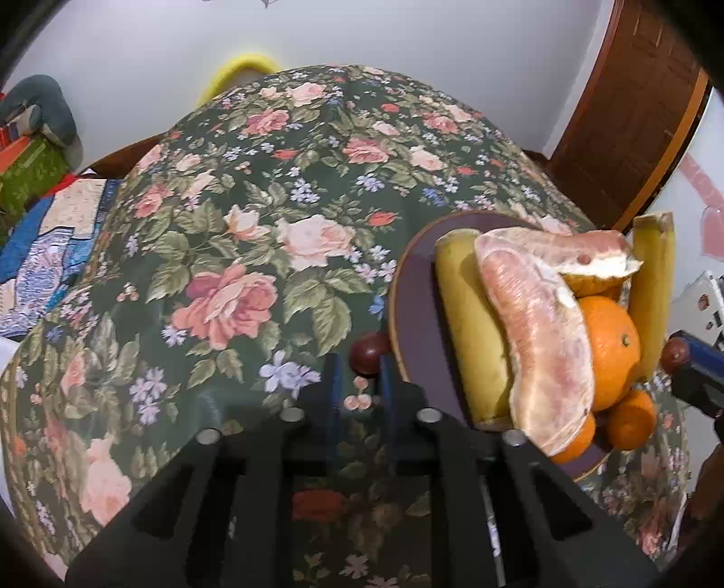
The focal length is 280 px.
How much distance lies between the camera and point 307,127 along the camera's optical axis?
10.53 inches

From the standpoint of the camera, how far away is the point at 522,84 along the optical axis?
116.6cm

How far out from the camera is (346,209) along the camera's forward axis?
8.31 inches

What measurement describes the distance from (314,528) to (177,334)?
117 millimetres

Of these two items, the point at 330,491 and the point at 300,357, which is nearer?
the point at 330,491

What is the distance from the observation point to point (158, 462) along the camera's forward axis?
0.078 m

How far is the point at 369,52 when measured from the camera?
910 millimetres

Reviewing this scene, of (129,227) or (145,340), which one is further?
(129,227)

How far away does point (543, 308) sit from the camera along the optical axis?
10.2 centimetres

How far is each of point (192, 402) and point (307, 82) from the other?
41.8cm

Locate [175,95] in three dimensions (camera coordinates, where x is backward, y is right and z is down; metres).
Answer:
(-0.752, -0.799, -0.837)

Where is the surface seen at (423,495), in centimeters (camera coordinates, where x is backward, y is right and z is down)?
(-9.7, 2.7, 9.0)

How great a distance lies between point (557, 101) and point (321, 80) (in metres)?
2.061

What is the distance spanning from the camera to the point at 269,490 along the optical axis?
4.8 centimetres

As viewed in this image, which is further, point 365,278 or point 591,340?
point 365,278

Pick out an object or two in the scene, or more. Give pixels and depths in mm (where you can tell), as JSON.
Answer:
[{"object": "plate", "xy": [416, 311], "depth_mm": 143}, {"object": "orange", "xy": [610, 343]}, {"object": "floral cloth", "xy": [254, 253], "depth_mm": 172}, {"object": "pomelo segment", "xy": [538, 334], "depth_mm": 99}]

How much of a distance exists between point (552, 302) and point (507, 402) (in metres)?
0.048

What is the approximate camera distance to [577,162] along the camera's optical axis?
1422 millimetres
